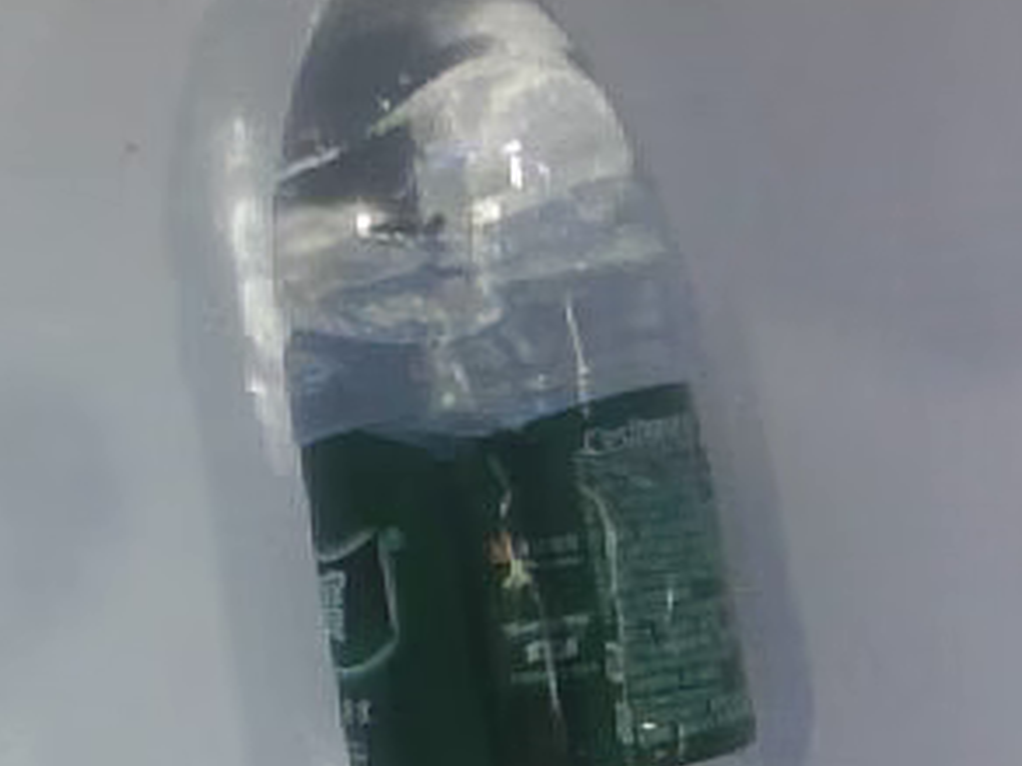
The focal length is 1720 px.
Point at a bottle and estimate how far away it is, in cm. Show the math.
Location: (526, 592)
Edges: (291, 414), (692, 352)
Size in the image = √((692 - 291)² + (414 - 352)²) = 406 px
Actual size ≈ 5.9 cm
Distance = focal length × actual size / size in the image = 1720 × 5.9 / 406 = 25.0 cm
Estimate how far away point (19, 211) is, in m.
0.288
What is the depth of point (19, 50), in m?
0.289
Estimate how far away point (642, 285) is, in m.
0.244
